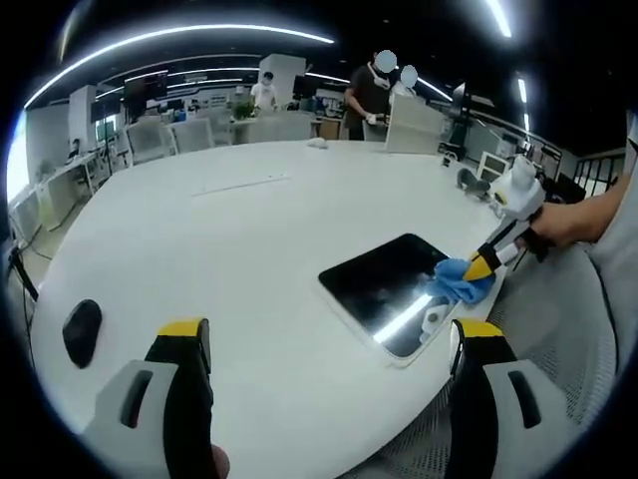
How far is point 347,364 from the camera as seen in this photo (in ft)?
0.645

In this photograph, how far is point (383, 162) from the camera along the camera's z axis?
1047mm

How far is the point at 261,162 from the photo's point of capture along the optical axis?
823mm

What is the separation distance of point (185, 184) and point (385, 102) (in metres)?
1.737

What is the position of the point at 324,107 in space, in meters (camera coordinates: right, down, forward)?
(-0.074, -3.211, 4.494)

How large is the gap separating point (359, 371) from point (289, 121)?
2.457 m

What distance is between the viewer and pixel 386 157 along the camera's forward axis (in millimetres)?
1178

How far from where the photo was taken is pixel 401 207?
22.54 inches

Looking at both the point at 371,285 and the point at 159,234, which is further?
the point at 159,234

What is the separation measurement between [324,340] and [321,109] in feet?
17.463

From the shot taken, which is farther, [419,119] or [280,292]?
[419,119]

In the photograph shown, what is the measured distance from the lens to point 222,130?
2384mm

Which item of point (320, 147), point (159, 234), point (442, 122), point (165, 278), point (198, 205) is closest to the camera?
point (165, 278)

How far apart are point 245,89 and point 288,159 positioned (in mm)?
4624

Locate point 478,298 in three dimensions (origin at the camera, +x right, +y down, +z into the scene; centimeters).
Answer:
(23.7, 9.6, 26.1)

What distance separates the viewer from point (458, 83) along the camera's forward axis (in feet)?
10.522

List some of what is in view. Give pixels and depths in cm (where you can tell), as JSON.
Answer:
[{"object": "cloth", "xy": [459, 283], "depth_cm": 27.4}, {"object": "mirror", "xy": [384, 290]}]

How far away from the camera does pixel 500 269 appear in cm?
36.5
